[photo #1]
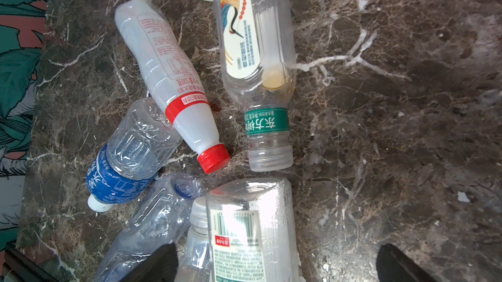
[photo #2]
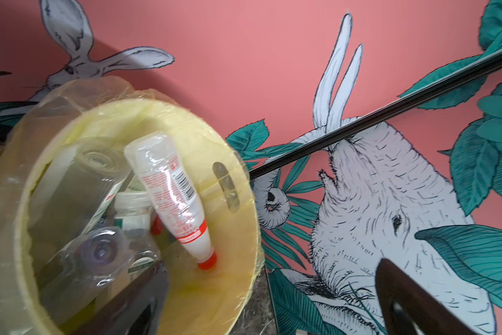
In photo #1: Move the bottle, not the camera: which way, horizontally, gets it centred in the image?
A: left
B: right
B
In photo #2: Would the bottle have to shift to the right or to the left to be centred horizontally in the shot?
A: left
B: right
B
